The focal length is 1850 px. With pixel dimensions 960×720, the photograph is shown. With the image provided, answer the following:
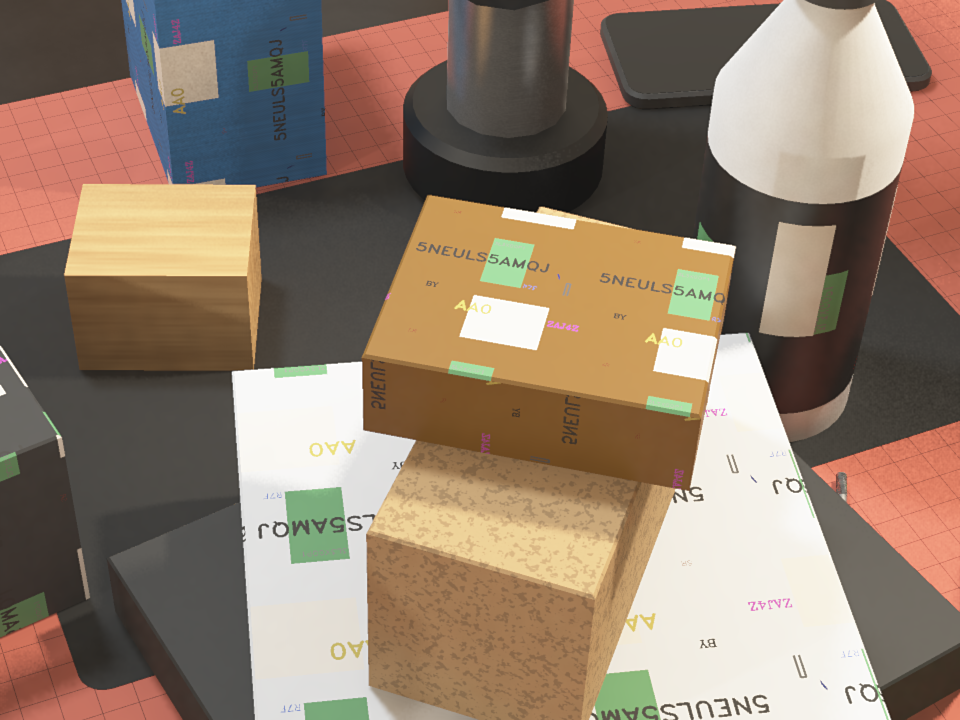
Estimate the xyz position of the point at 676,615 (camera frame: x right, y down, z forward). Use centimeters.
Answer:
(5.7, 7.4, 53.9)

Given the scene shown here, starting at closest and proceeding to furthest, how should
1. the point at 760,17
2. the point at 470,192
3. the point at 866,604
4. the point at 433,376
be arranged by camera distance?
the point at 433,376
the point at 866,604
the point at 470,192
the point at 760,17

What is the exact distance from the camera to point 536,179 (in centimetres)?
73.7

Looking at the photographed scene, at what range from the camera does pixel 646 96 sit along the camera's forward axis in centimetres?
81.4

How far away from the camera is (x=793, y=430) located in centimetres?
66.8

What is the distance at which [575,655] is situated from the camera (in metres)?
0.476

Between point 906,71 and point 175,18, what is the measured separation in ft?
1.096

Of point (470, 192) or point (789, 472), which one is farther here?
point (470, 192)

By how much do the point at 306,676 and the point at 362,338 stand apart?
210 millimetres

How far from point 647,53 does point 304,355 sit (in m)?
0.242

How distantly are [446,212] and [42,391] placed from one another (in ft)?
0.735

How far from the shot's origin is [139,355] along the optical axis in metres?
0.683

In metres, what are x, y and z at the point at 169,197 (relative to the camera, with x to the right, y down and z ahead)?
(-0.116, -0.061, 0.690)

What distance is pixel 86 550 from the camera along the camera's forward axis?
2.047 feet

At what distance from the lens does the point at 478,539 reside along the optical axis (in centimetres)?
47.1

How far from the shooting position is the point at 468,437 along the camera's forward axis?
0.489 metres

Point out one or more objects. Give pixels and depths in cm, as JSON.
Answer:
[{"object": "box", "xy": [549, 341], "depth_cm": 48.4}]

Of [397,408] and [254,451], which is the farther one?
[254,451]
